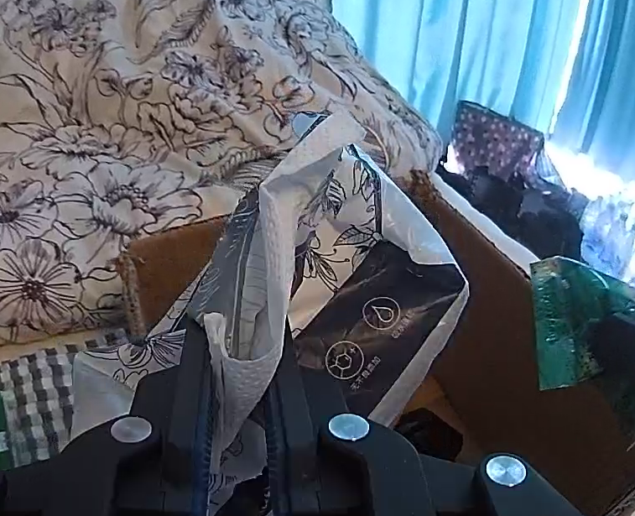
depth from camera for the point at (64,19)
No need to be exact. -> 53cm
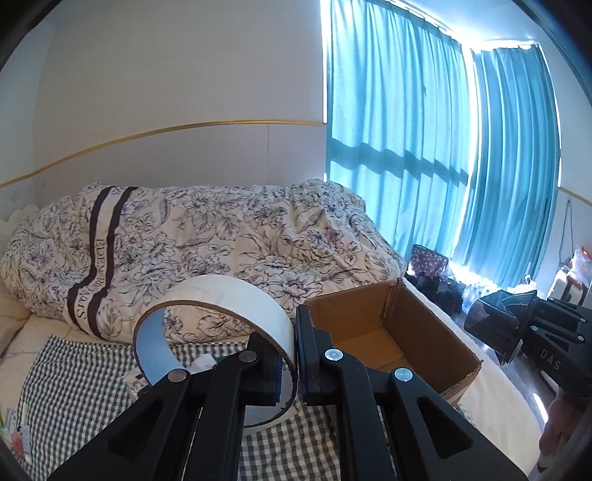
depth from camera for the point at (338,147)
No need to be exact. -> 128cm
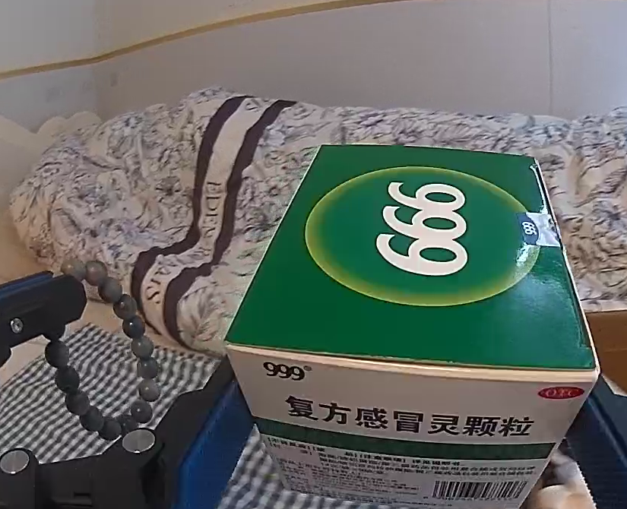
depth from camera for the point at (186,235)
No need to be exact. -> 98cm
